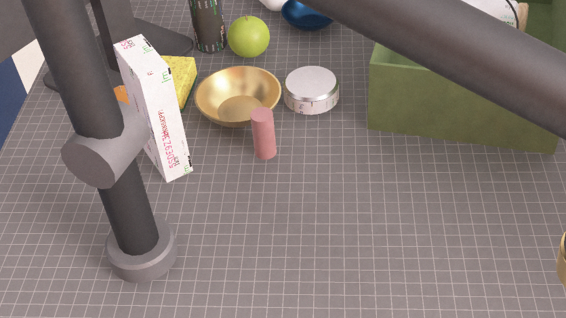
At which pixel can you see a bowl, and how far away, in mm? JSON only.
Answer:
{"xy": [236, 94], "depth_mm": 1079}

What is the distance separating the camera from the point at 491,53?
44.7cm

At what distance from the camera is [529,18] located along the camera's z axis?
117.7 centimetres

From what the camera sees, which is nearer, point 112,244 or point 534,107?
point 534,107

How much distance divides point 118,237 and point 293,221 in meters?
0.226

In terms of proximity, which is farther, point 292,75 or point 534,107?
point 292,75

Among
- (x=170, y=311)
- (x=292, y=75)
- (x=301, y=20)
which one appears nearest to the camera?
(x=170, y=311)

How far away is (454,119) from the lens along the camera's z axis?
0.956 metres

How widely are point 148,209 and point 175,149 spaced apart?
14.6 centimetres

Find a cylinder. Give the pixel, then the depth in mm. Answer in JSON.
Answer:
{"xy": [263, 133], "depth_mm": 944}

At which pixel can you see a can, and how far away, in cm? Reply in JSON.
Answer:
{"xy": [311, 90], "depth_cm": 102.8}

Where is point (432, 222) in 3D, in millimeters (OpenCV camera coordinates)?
(191, 81, 882)

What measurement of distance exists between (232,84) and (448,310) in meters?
0.490

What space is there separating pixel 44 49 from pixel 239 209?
37.5cm

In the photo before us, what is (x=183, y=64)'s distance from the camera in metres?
1.086

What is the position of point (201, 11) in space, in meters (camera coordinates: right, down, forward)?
(-0.131, -0.236, 1.103)

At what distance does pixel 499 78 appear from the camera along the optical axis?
1.478ft

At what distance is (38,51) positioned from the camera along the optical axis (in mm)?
2566

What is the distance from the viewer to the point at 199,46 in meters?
1.160

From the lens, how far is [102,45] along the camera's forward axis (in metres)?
1.189
